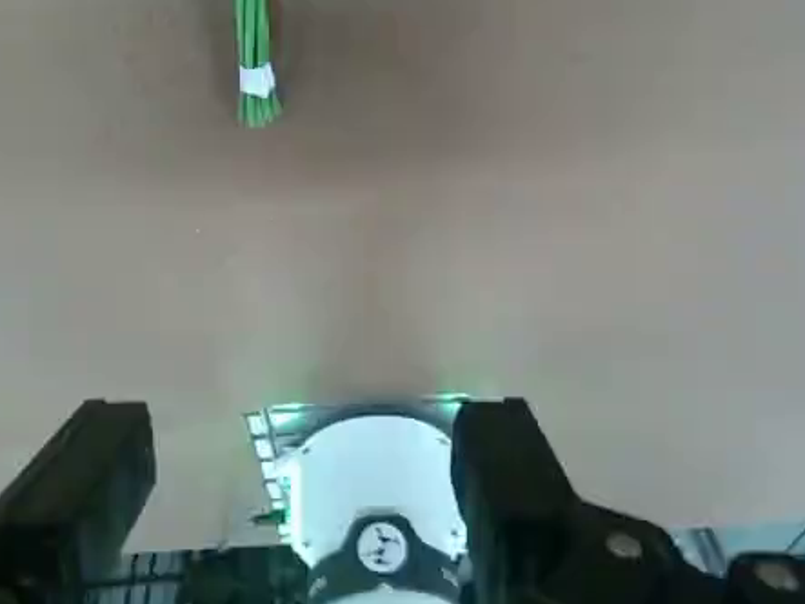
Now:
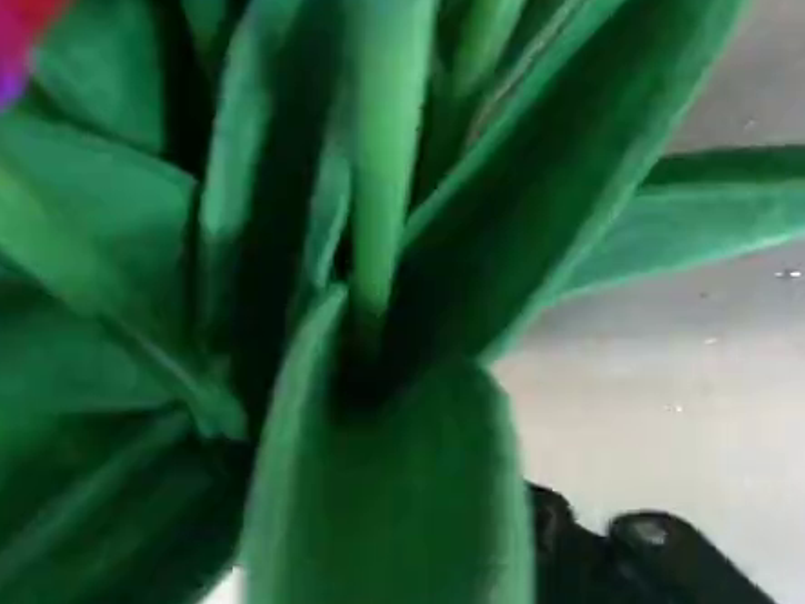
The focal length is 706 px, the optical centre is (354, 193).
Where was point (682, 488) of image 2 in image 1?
[444, 7]
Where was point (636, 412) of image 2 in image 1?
out of view
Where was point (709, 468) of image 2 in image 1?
out of view
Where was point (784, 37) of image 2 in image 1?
out of view
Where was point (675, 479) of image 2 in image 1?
out of view
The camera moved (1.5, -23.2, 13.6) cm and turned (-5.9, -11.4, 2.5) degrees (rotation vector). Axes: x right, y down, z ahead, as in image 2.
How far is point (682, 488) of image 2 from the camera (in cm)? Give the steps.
Same point in image 1: (444, 7)
Lens distortion: small
Without the rotation = (444, 7) rotated by (5.9, 11.4, -2.5) degrees = (588, -92)
Parallax in y = -92 − 488 = -580 px
Pixels from centre = -92 − 193 = -285 px
Depth = (focal length × move down − pixels from centre × move ahead) / parallax = (706 × (-23.2) − (-285) × 13.6) / (-580) = (-16379.2 − (-3876)) / (-580) = -12503.2 / (-580) = 21.6 cm
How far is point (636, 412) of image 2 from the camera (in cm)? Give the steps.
Same point in image 1: out of view, so can't triangulate
Depth ≈ 18.4 cm
